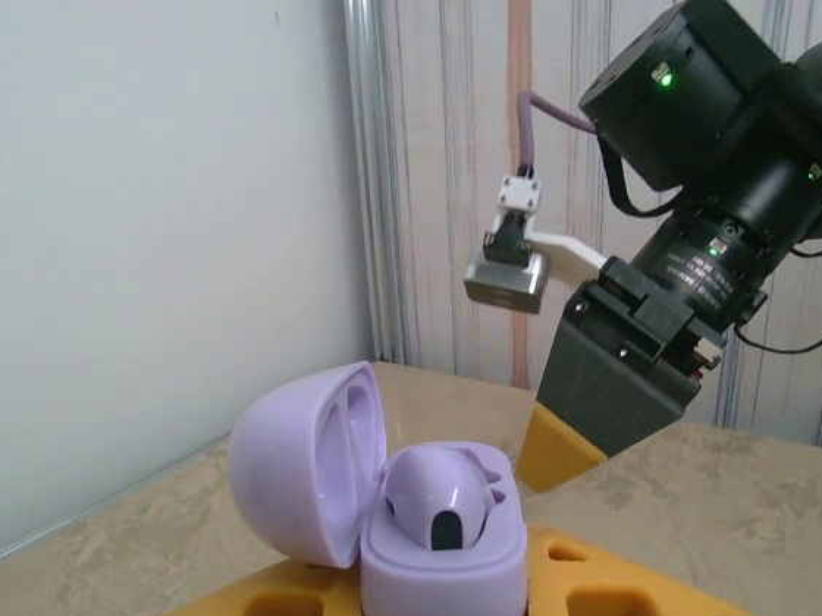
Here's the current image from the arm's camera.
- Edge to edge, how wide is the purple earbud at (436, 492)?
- Approx. 1.4 cm
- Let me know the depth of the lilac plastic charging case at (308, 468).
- Approx. 6.6 cm
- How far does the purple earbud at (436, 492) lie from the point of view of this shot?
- Approx. 6.9 cm
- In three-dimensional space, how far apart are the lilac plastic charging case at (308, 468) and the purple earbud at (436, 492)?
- Approx. 1.5 cm
